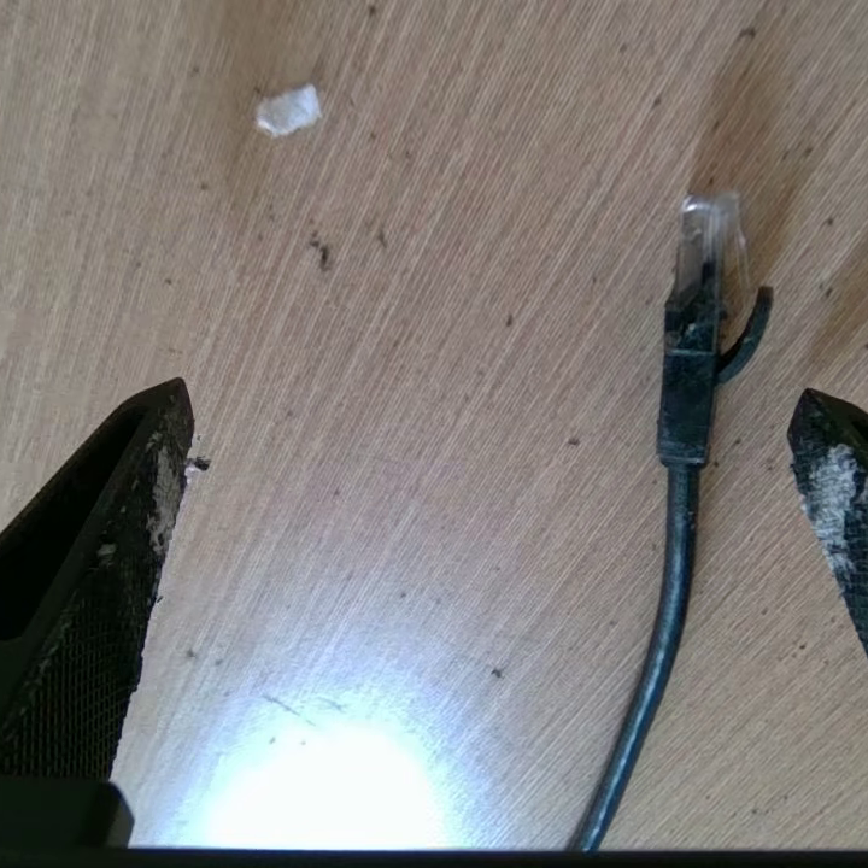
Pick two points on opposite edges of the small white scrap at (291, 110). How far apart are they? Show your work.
True span ≈ 1.0 cm
Edges: (255, 124), (319, 100)
Span in pixels = sqrt((319 - 255)^2 + (124 - 100)^2) = 68 px
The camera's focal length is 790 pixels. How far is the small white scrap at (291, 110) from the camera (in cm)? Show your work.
Depth = focal length * true span / span in pixels = 790 * 1.0 / 68 = 11.6 cm
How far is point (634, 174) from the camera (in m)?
0.113
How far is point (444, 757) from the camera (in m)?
0.179
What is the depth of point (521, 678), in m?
0.164
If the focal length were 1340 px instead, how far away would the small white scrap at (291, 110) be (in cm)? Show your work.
Depth = focal length * true span / span in pixels = 1340 * 1.0 / 68 = 19.7 cm
